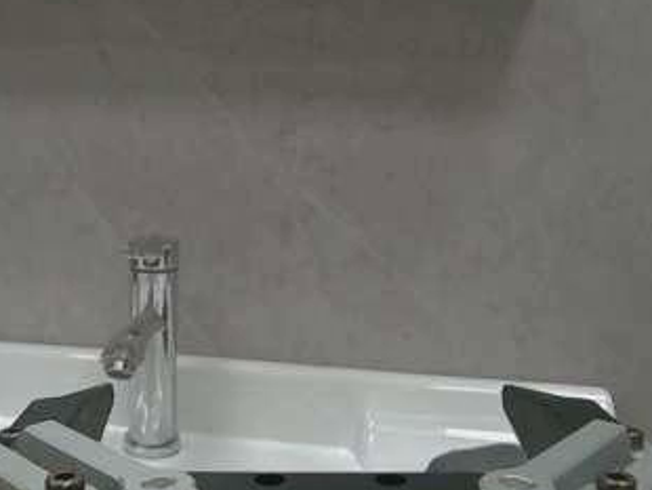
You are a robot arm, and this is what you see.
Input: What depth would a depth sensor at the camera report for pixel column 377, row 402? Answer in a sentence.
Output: In camera coordinates, pixel column 377, row 402 has a depth of 76.0 cm.
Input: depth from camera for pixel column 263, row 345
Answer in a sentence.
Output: The camera is separated from pixel column 263, row 345 by 78.7 cm.
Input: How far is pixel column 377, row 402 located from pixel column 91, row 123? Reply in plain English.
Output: Straight-line distance, pixel column 377, row 402 to pixel column 91, row 123: 37.3 cm.
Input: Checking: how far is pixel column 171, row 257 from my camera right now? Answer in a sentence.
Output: The depth of pixel column 171, row 257 is 68.9 cm.
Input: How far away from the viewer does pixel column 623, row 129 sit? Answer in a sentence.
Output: In this image, the depth of pixel column 623, row 129 is roughly 74.7 cm.
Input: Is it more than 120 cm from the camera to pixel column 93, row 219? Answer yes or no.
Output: no
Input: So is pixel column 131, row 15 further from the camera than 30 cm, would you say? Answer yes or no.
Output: yes
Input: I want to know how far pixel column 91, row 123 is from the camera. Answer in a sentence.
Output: From where the picture was taken, pixel column 91, row 123 is about 76.5 cm away.
